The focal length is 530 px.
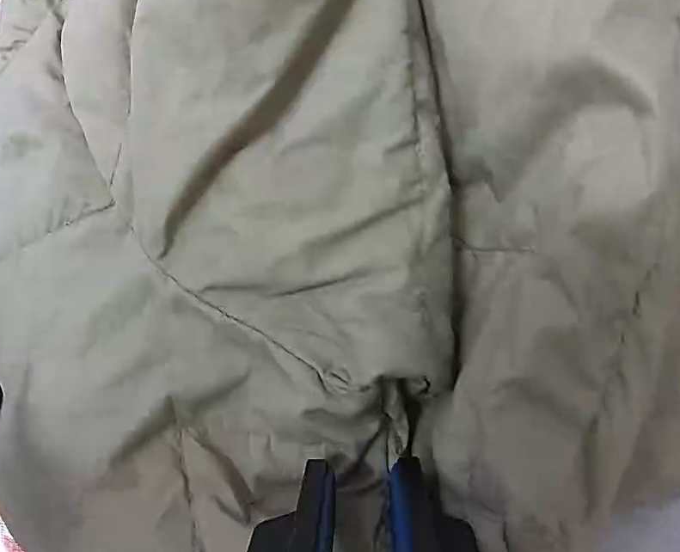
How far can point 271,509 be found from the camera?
11.7cm

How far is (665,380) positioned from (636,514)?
0.05 m

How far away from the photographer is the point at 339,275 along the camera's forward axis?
4.50 inches

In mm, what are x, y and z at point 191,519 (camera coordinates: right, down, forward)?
(-38, 60, 120)

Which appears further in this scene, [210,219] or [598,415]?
[210,219]

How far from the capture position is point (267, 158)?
12.0cm

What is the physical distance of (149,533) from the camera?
0.12 m

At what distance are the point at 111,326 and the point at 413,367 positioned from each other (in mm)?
82

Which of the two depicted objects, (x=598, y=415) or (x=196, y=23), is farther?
(x=196, y=23)

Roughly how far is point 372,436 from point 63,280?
101 mm

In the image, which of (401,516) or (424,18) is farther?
(424,18)

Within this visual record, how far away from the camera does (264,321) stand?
121 millimetres

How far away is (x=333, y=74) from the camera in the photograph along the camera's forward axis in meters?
0.12

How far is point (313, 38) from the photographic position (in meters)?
0.12

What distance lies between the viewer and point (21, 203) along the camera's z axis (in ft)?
0.52

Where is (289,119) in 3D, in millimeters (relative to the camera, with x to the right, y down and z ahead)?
(-12, -36, 119)

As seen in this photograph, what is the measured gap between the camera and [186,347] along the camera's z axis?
12.7 cm

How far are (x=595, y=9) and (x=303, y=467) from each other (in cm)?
12.0

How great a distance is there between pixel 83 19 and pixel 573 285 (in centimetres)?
16.3

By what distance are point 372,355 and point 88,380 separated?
0.08 meters

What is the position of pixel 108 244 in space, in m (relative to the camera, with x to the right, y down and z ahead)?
(-0.064, -0.010, 0.137)
